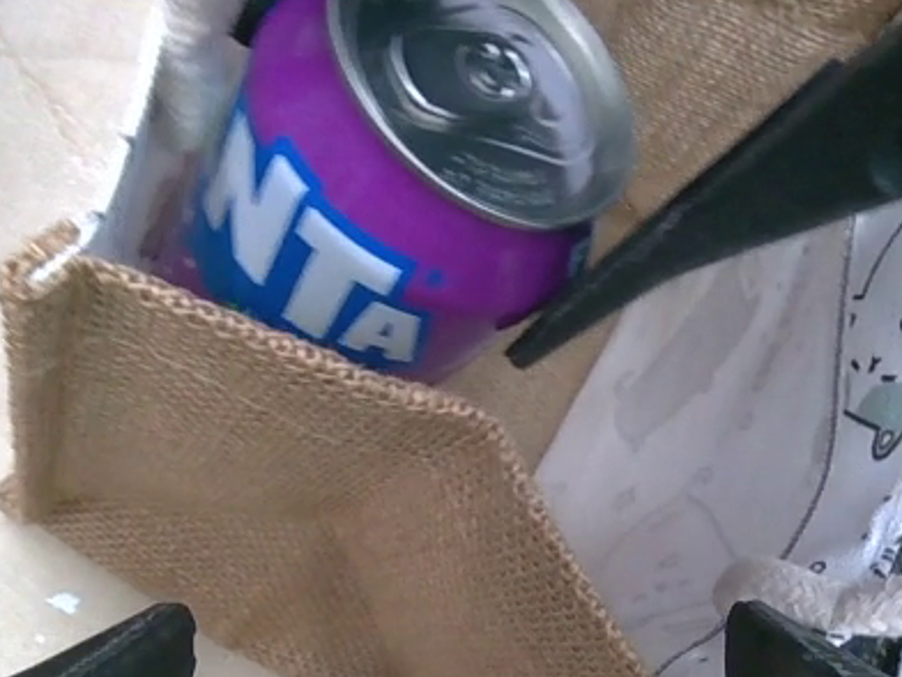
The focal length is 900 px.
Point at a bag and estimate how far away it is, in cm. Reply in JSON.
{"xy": [406, 484], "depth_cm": 15.1}
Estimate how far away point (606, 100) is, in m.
0.15
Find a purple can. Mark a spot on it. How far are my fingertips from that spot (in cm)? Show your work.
Where the fingertips would meet: at (456, 626), depth ≈ 14.8 cm
Purple can: at (426, 150), depth ≈ 12.7 cm
Forward = object depth − fingertip depth = 12.7 − 14.8 = -2.1 cm
Right of the fingertips ≈ -0.3 cm
Down from the fingertips ≈ -7.1 cm
Straight-line distance = √(forward² + right² + down²) = √((-2.1)² + (-0.3)² + (-7.1)²) = 7.4 cm
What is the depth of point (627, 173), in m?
0.15
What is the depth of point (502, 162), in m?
0.13
